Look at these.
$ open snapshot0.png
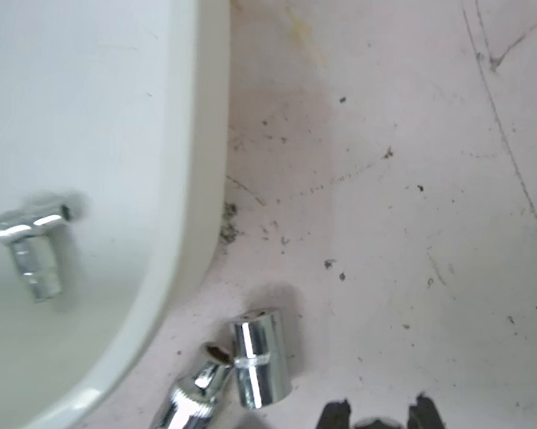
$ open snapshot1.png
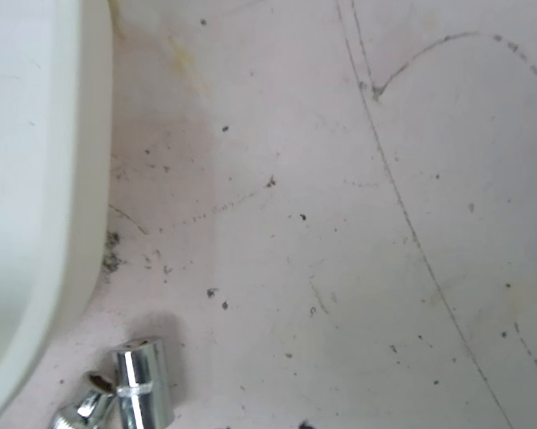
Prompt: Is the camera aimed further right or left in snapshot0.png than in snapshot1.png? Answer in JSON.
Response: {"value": "left"}

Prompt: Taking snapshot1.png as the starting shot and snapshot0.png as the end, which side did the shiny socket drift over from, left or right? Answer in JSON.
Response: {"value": "left"}

